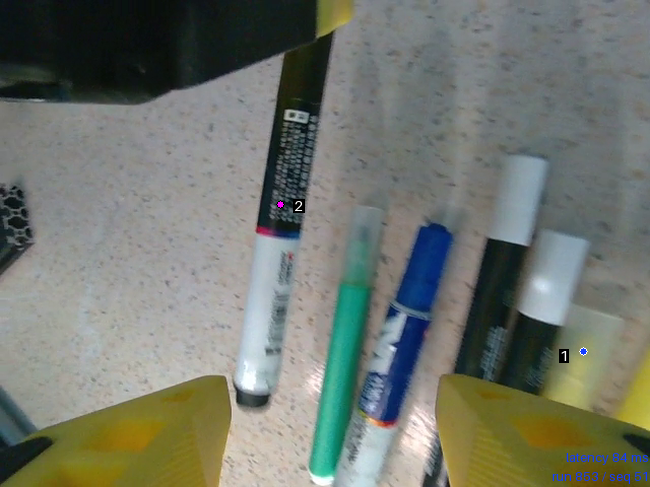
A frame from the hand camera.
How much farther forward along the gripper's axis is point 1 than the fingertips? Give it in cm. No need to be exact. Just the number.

4

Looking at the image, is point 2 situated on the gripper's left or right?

left

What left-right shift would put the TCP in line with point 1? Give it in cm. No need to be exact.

8 to the right

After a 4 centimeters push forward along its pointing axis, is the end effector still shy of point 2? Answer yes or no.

Yes

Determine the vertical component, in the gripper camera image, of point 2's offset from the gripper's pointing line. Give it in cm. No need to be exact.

3 up

